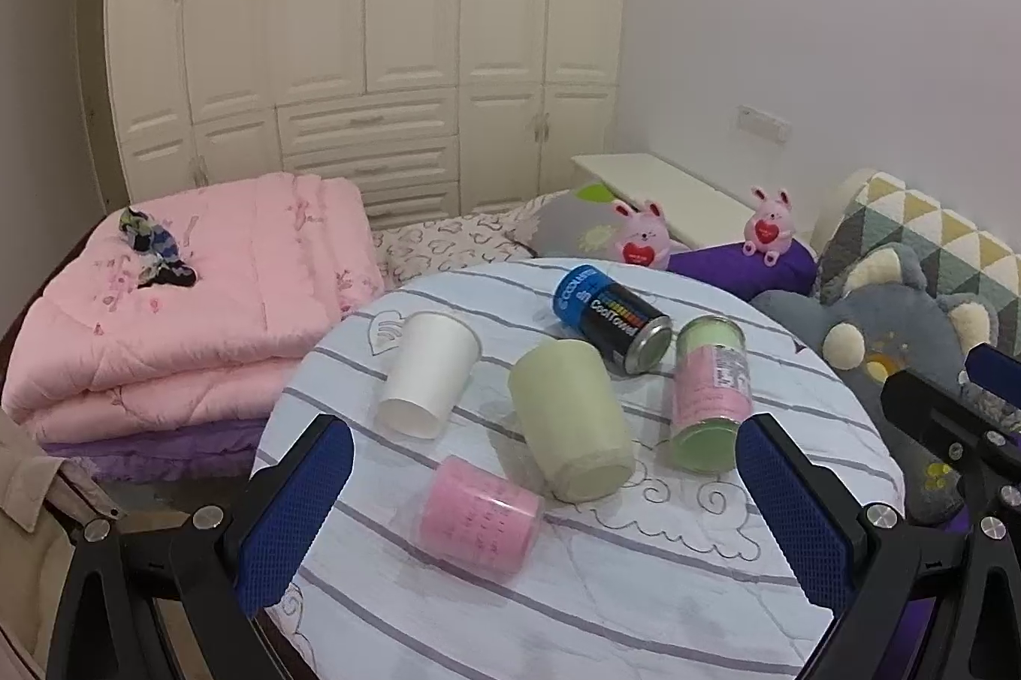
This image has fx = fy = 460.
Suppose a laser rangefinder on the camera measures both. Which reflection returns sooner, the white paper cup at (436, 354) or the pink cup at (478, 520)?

the pink cup

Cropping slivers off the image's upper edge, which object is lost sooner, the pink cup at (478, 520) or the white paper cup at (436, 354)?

the white paper cup

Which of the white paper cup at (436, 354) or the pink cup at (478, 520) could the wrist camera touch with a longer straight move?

the white paper cup

